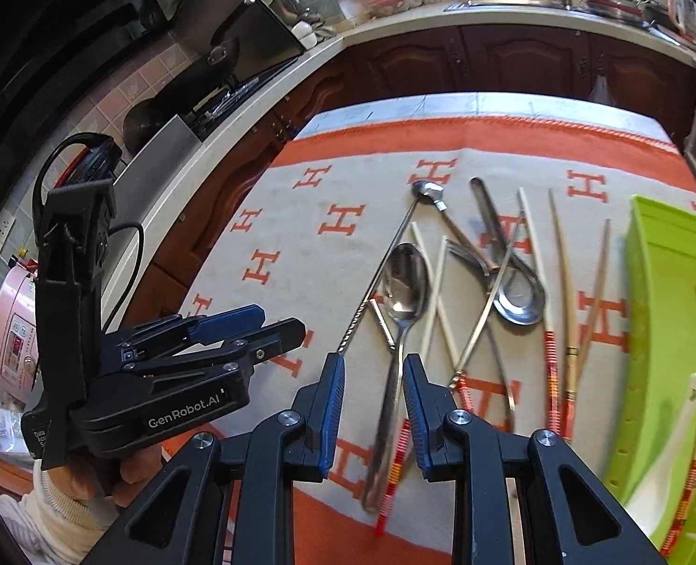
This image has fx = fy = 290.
Let me know the depth of the spot at pixel (389, 251). Use a full sentence.
Answer:
The distance from the camera to the spot at pixel (389, 251) is 266 mm.
What's the camera's distance to the spot at pixel (255, 316)? Use a full sentence.
Answer:
The distance between the lens and the spot at pixel (255, 316) is 225 mm.
Pick the nearer of the spot at pixel (518, 244) and the spot at pixel (427, 491). Use a full sentence.
Answer:
Between the spot at pixel (518, 244) and the spot at pixel (427, 491), the one more in the foreground is the spot at pixel (427, 491).
